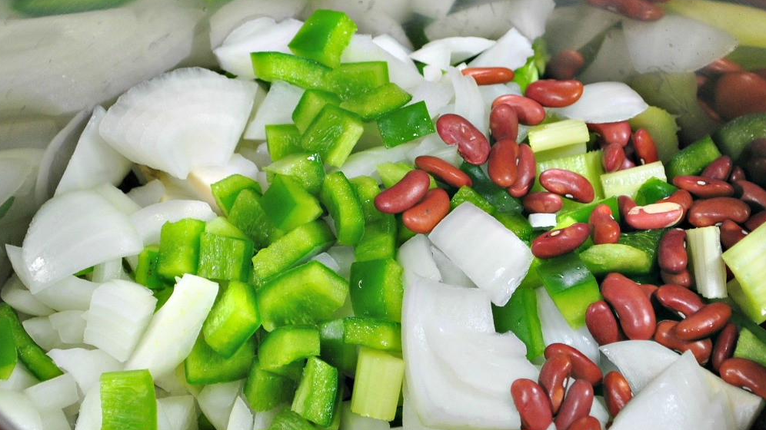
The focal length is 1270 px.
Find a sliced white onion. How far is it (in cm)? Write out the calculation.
Position in the image: (180, 120)
Opposite edges: (101, 134), (251, 105)
Apparent span = sqrt((251 - 101)**2 + (134 - 105)**2) = 153 px
True span ~ 4.0 cm
Distance from the camera = focal length * true span / apparent span = 1270 * 4.0 / 153 = 33.2 cm
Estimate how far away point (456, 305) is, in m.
0.303
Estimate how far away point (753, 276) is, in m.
0.317
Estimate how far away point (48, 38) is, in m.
0.321
